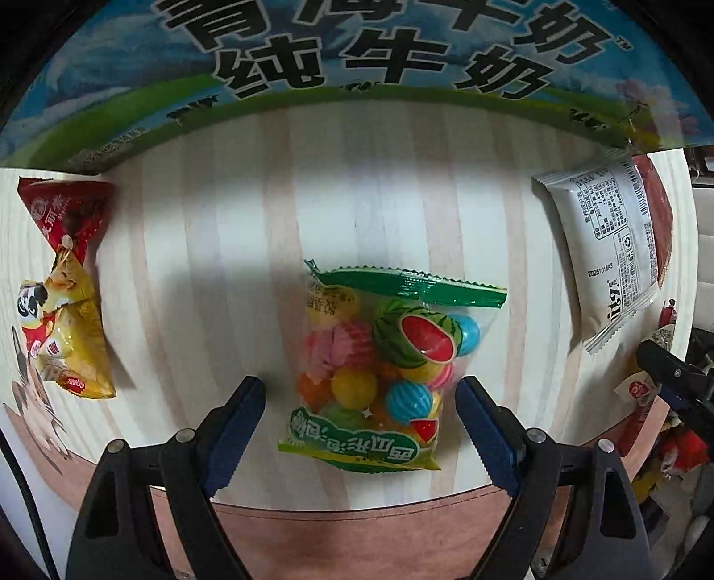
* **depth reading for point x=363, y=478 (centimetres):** 11.3
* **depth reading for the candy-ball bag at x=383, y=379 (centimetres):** 8.4
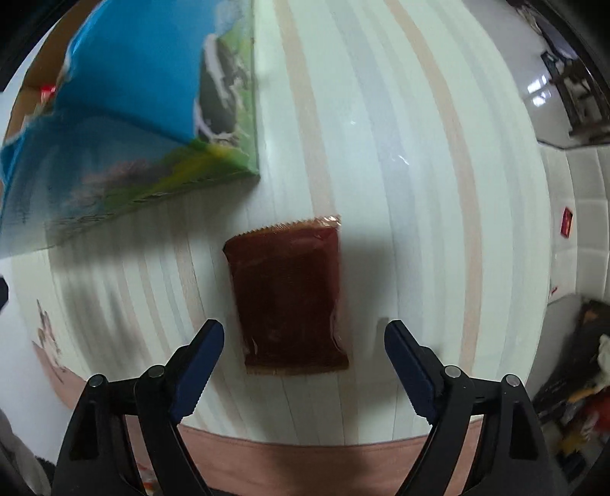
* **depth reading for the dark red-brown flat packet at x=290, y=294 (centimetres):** 11.7
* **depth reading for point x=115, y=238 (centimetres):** 14.3
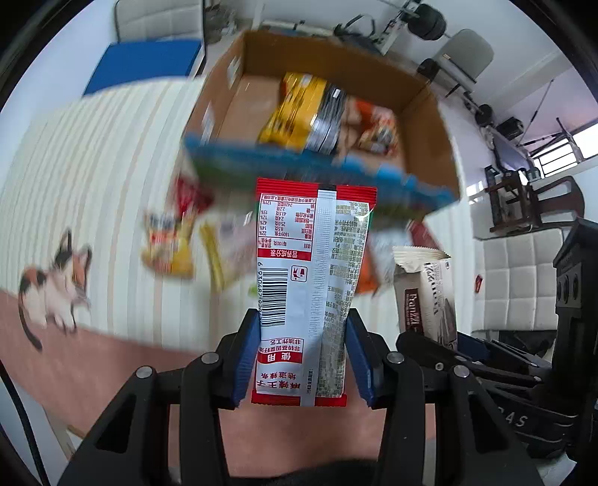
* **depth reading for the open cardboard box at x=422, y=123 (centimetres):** 33.0
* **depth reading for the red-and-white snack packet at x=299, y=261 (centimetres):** 10.3
